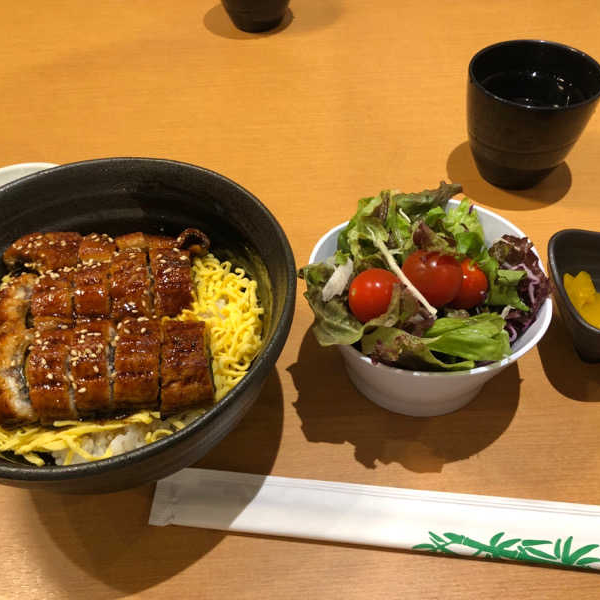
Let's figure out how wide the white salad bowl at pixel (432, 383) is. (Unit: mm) 103 mm.
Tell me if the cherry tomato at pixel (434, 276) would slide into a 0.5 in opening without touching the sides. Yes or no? No.
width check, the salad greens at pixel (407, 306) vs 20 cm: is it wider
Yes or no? No.
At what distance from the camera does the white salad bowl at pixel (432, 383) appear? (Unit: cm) 31.7 cm.
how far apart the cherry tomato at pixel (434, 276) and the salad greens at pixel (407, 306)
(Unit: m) 0.020 m.
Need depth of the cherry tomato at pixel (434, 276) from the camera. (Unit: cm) 32.3 cm.
